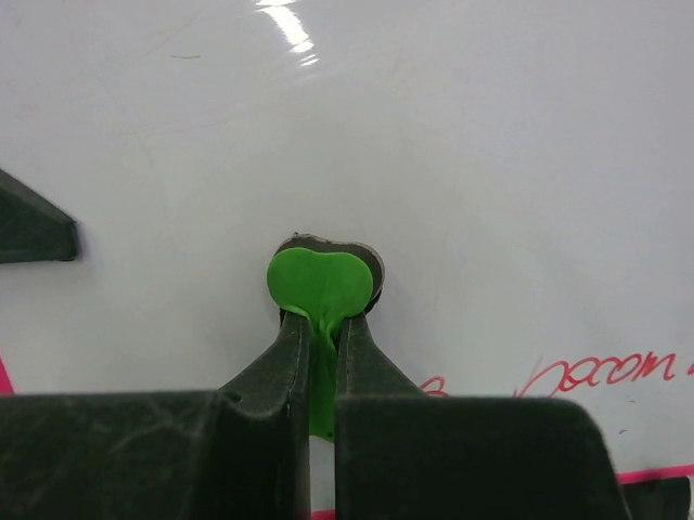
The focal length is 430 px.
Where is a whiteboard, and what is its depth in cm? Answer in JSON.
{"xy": [500, 143], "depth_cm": 13.8}
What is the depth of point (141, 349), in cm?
15.0
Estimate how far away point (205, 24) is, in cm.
11.8
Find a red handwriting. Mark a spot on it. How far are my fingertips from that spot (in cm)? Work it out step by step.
Where the fingertips would meet: at (332, 318), depth: about 14.9 cm
Red handwriting: at (591, 371), depth: about 16.7 cm
Forward = object depth - fingertip depth = 16.7 - 14.9 = 1.8 cm
Right of the fingertips: about 10.2 cm
Down from the fingertips: about 2.3 cm
Distance = sqrt(forward^2 + right^2 + down^2) = sqrt(1.8^2 + 10.2^2 + 2.3^2) = 10.6 cm
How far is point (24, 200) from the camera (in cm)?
12.8
